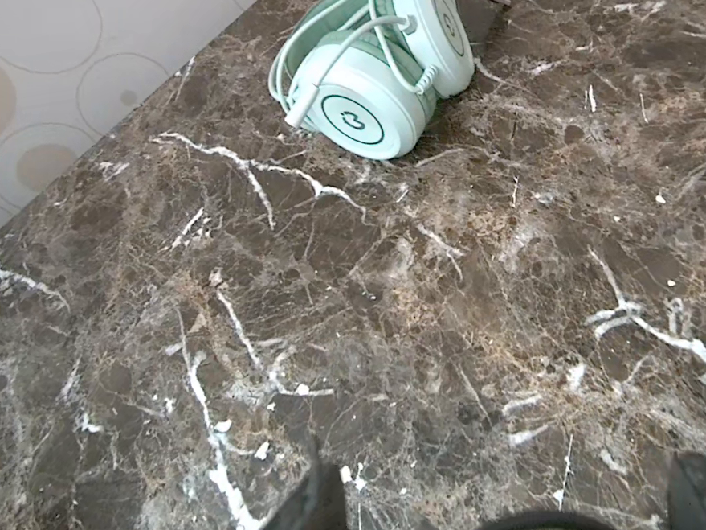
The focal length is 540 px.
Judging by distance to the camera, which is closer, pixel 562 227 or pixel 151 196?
pixel 562 227

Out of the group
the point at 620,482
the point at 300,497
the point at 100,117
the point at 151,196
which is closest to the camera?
the point at 300,497

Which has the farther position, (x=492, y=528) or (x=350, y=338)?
(x=350, y=338)

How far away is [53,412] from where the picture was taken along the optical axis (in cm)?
51.1

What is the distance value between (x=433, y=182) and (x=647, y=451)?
9.20 inches

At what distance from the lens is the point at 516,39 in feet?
1.47

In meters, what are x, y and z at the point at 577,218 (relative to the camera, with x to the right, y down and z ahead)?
(0.150, -0.028, 0.342)

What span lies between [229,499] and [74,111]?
51.6cm

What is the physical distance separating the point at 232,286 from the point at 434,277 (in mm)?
174

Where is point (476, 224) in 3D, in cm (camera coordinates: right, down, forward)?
(8.9, -2.6, 38.2)

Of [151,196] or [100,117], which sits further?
[100,117]

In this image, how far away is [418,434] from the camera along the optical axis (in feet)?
1.12

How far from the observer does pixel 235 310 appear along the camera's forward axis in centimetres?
46.4

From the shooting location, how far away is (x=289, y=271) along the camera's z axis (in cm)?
45.4

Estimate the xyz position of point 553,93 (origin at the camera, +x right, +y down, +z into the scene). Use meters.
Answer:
(0.158, -0.127, 0.398)

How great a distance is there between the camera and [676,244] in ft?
0.97

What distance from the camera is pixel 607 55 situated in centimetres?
38.6

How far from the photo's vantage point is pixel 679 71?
0.34 metres

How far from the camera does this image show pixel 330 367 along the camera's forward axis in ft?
1.29

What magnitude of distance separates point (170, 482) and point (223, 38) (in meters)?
0.47

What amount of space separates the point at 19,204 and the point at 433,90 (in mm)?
556

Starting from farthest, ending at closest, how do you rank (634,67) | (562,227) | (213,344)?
1. (213,344)
2. (634,67)
3. (562,227)

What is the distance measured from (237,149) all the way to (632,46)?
378 millimetres
